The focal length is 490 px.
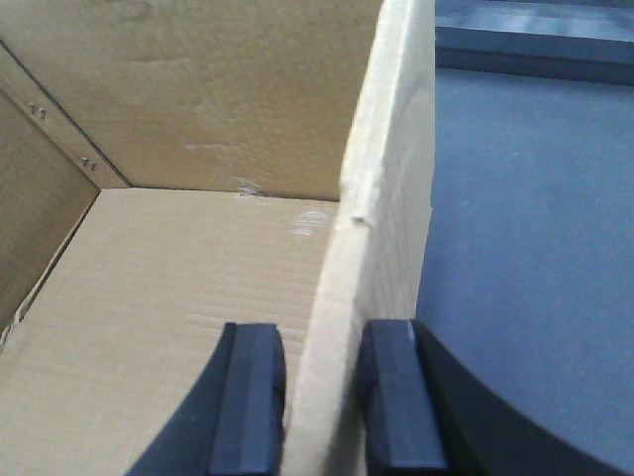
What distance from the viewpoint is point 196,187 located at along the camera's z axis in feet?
1.418

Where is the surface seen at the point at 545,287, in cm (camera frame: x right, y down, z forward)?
(24.8, 7.1, 53.9)

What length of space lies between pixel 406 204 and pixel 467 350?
0.404 m

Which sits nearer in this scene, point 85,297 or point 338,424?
point 338,424

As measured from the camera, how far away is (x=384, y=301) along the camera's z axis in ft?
0.402

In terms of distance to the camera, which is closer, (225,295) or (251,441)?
(251,441)

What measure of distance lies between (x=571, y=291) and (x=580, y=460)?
1.732 feet

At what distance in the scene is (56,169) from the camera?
1.380 ft

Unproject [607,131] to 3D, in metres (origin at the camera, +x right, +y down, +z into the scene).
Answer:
(0.398, -0.124, 0.679)

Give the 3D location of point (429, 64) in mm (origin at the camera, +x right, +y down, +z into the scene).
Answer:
(39, -55, 173)

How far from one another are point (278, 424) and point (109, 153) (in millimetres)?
379

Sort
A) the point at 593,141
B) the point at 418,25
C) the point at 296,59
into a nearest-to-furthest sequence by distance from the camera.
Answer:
the point at 418,25 < the point at 296,59 < the point at 593,141

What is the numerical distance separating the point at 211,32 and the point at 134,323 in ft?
0.656

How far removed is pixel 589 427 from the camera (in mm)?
442

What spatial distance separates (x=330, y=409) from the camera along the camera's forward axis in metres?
0.082

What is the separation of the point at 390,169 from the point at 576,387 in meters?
0.454

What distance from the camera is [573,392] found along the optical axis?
46.5cm

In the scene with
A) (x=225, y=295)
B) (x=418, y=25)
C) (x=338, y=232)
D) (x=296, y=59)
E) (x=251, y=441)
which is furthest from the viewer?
(x=225, y=295)

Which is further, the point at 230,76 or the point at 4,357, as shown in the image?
the point at 4,357

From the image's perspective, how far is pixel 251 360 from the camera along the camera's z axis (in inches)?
3.55

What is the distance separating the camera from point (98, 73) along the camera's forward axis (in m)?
0.315

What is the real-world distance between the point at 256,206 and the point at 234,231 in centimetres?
2.9

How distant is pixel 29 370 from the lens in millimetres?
339
